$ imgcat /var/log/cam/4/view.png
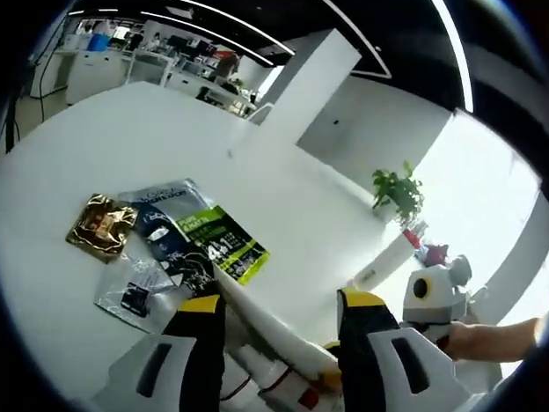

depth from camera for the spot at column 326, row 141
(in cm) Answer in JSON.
{"answer_cm": 318.9}
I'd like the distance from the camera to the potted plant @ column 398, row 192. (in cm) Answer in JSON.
{"answer_cm": 81.2}
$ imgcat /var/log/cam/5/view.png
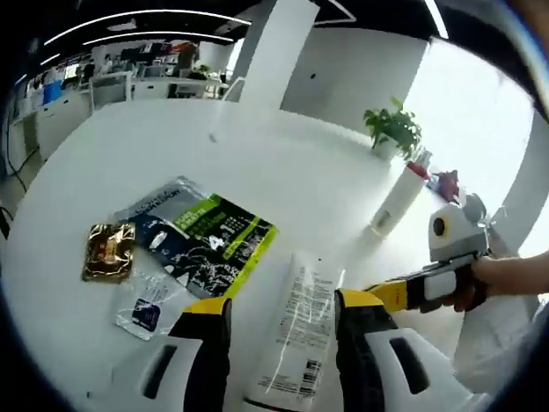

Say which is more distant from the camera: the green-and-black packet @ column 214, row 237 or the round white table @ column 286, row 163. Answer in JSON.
{"answer": "round white table"}
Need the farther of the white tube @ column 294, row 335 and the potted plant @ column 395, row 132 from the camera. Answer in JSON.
{"answer": "potted plant"}
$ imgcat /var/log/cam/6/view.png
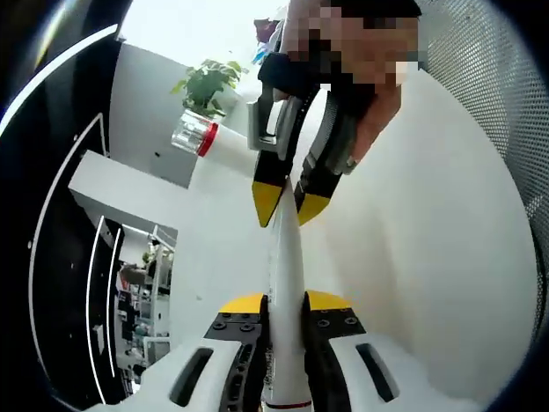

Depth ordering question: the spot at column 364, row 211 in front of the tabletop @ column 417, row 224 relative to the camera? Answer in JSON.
{"answer": false}
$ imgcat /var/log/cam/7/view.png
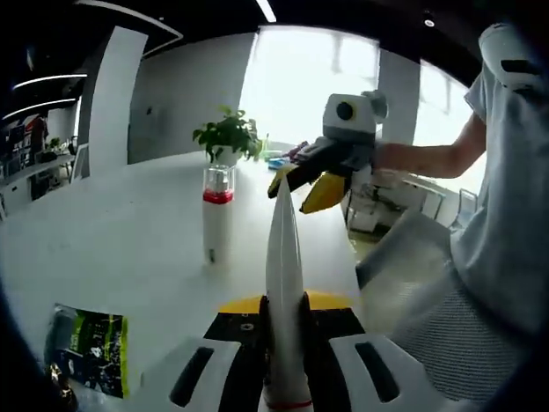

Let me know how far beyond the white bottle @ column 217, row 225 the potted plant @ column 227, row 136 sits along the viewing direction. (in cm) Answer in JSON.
{"answer_cm": 62.7}
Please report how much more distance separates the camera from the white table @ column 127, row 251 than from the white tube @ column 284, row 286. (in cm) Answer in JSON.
{"answer_cm": 17.4}
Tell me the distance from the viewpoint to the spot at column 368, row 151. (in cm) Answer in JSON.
{"answer_cm": 20.3}
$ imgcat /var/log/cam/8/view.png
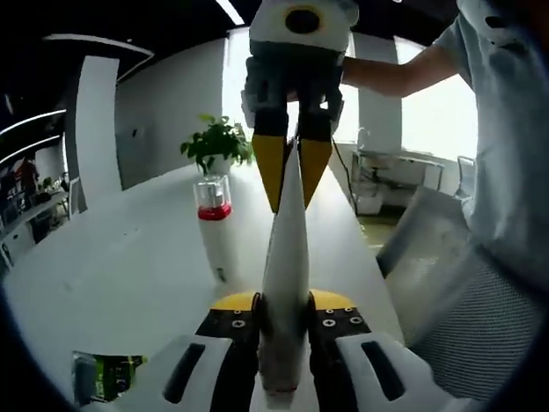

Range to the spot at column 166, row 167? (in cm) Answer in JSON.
{"answer_cm": 253.5}
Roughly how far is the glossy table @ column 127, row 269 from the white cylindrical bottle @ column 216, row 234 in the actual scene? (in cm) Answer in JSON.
{"answer_cm": 25.3}
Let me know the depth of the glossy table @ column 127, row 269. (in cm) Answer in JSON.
{"answer_cm": 27.6}
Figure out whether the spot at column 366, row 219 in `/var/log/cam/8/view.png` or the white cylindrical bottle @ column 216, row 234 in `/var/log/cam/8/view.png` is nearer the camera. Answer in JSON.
{"answer": "white cylindrical bottle @ column 216, row 234 in `/var/log/cam/8/view.png`"}
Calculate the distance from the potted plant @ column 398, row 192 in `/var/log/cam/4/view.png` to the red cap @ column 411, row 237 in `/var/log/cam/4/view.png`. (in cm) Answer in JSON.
{"answer_cm": 74.9}
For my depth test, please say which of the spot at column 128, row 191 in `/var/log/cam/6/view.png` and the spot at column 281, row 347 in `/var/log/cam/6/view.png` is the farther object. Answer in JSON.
{"answer": "spot at column 128, row 191 in `/var/log/cam/6/view.png`"}
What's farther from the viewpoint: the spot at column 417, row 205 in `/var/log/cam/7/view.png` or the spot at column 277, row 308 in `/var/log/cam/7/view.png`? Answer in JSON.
{"answer": "spot at column 417, row 205 in `/var/log/cam/7/view.png`"}
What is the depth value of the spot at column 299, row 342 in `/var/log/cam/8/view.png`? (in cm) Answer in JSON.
{"answer_cm": 8.5}
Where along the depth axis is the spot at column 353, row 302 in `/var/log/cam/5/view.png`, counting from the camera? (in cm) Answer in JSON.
{"answer_cm": 8.0}
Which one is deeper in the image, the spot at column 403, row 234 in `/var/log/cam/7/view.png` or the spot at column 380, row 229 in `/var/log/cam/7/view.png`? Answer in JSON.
{"answer": "spot at column 380, row 229 in `/var/log/cam/7/view.png`"}
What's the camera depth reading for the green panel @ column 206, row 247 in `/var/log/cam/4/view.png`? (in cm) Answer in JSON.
{"answer_cm": 18.2}
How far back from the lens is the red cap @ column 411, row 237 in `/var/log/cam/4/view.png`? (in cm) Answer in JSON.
{"answer_cm": 22.0}
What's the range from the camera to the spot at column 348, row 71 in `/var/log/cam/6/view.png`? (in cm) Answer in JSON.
{"answer_cm": 7.0}
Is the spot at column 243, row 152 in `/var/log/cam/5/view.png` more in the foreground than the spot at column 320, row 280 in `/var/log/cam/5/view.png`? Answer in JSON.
{"answer": false}
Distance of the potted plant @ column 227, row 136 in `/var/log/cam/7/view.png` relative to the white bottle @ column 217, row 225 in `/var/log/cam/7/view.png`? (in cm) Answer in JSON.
{"answer_cm": 75.0}
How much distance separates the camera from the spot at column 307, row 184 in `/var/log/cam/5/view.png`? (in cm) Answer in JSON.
{"answer_cm": 33.4}
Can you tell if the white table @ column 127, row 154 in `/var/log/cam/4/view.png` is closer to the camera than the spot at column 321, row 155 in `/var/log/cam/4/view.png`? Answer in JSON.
{"answer": true}
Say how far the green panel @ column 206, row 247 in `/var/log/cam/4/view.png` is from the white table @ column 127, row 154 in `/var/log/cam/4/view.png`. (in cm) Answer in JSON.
{"answer_cm": 19.7}
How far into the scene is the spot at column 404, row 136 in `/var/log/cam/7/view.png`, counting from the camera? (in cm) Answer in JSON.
{"answer_cm": 188.1}
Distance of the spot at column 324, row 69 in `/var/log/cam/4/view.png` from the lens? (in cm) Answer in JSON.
{"answer_cm": 220.1}
